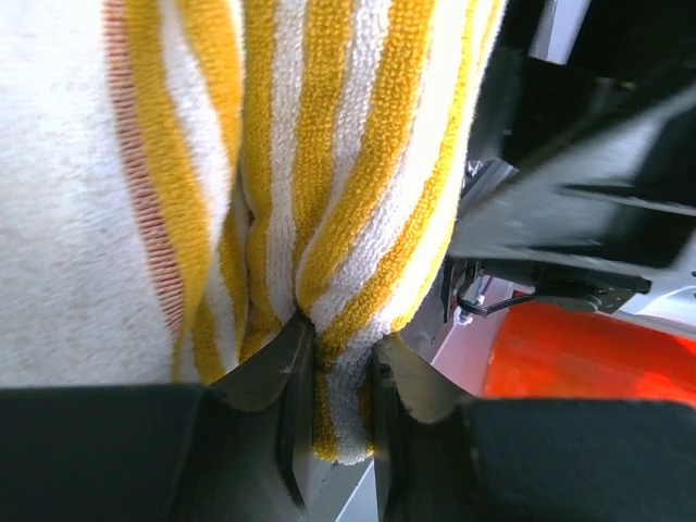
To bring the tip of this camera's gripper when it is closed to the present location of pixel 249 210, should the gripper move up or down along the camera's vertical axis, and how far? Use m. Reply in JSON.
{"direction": "up", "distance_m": 0.036}

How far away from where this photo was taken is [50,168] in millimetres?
75

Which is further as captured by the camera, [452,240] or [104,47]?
[452,240]

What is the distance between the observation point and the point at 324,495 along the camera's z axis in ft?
0.929

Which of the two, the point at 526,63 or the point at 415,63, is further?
the point at 526,63

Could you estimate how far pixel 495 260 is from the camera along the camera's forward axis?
1.452 ft

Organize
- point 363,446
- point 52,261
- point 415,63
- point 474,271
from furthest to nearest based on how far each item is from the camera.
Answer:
point 474,271, point 363,446, point 415,63, point 52,261

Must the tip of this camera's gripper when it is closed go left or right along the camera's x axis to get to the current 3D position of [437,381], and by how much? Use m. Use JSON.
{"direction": "right", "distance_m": 0.019}

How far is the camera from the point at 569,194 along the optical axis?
0.451 feet

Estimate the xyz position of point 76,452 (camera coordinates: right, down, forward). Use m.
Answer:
(-0.020, 0.014, 0.030)

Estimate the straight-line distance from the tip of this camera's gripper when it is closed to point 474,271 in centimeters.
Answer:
31.0

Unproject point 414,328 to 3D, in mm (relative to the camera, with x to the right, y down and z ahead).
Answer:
(54, 53, 351)

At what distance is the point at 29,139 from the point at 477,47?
0.320 ft

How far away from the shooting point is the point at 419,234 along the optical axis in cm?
11.0

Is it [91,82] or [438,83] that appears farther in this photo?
[438,83]

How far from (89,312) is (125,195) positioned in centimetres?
2.5

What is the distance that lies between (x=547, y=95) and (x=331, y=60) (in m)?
0.134

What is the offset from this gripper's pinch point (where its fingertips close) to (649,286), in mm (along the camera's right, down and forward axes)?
(253, -1, 202)

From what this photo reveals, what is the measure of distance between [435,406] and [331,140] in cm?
6.8

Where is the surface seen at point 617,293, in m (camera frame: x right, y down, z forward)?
(0.233, 0.024, 0.366)

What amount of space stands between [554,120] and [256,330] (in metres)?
0.156

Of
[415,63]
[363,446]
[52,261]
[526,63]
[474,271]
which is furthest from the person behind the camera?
[474,271]

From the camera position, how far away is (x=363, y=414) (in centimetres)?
12.3

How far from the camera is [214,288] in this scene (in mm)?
122

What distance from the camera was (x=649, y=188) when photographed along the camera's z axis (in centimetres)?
14.0

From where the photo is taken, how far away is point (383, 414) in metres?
0.085

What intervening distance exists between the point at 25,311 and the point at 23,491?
6.0 cm
